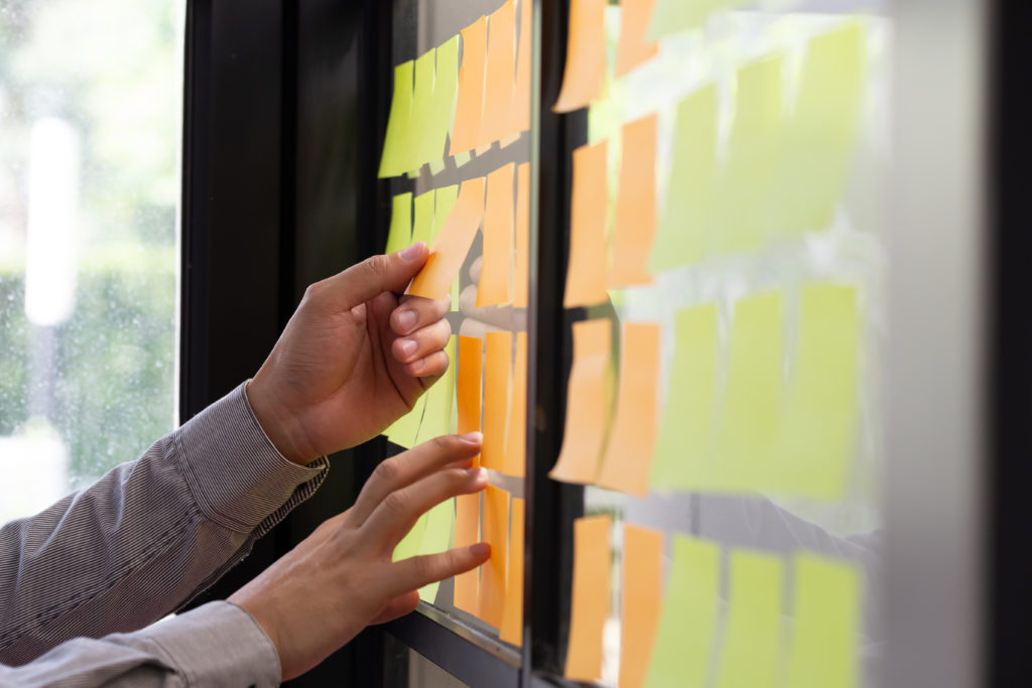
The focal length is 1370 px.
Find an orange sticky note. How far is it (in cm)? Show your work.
Location: (636, 205)
Edge pixels: (628, 286), (642, 119)
Apparent size = √((642 - 628)² + (286 - 119)²) = 168 px
True size ≈ 7.4 cm
Distance from the camera = focal length · true size / apparent size = 1370 · 7.4 / 168 = 60.3 cm
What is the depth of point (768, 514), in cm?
54.3
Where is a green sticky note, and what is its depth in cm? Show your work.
Location: (821, 395)
Edge pixels: (811, 497), (833, 286)
Apparent size = √((833 - 811)² + (497 - 286)²) = 212 px
True size ≈ 7.8 cm
Distance from the camera = focal length · true size / apparent size = 1370 · 7.8 / 212 = 50.4 cm
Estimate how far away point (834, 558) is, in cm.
51.3
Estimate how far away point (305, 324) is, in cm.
80.2
